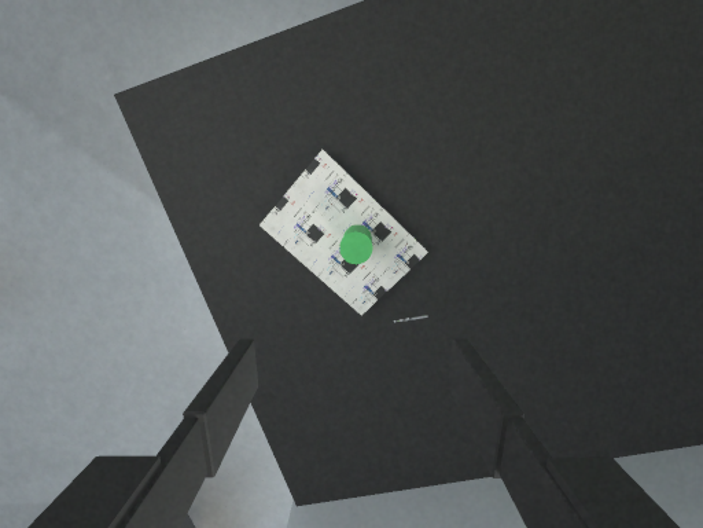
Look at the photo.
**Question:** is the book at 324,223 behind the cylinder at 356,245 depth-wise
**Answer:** yes

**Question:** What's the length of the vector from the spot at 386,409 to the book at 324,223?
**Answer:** They're about 14.0 in apart.

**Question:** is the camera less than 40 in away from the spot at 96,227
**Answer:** no

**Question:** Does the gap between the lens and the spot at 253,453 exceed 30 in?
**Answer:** yes

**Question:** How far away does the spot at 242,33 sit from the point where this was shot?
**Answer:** Around 42.3 in.

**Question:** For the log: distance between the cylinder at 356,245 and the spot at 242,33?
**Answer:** Looks like 46.4 in.

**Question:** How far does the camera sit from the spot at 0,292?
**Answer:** Its depth is about 56.5 in.

